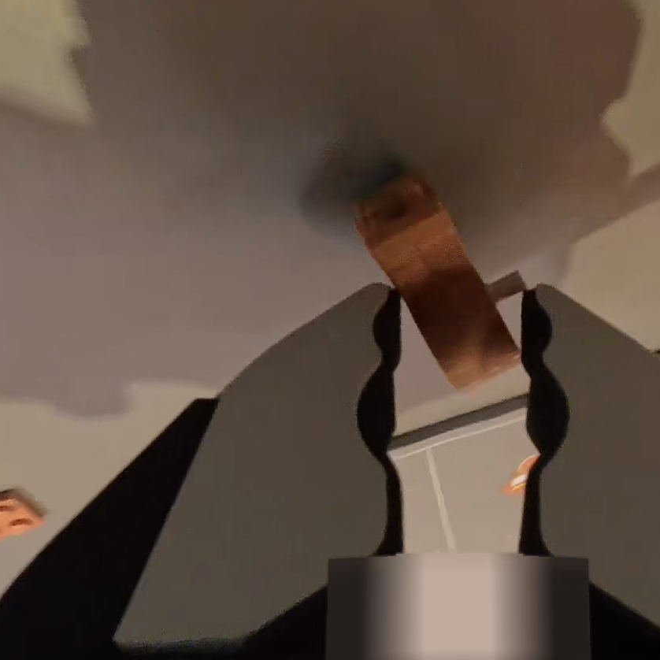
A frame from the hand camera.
Question: Need depth of the brown brick assembly seen at [435, 287] from the camera. (Unit: cm)
Answer: 12.2

Question: I want to know how far the spot at pixel [634, 643] is from the camera. (Unit: cm)
Answer: 6.0

Question: Next: the spot at pixel [252, 339] or the spot at pixel [406, 124], which is closer to the camera?
Answer: spot at pixel [406, 124]

Question: Range to the spot at pixel [485, 171] (cm)?
Answer: 13.7

Question: How far is the brown brick assembly seen at [435, 287] located from the spot at pixel [485, 171] (cm)?
Answer: 3.4

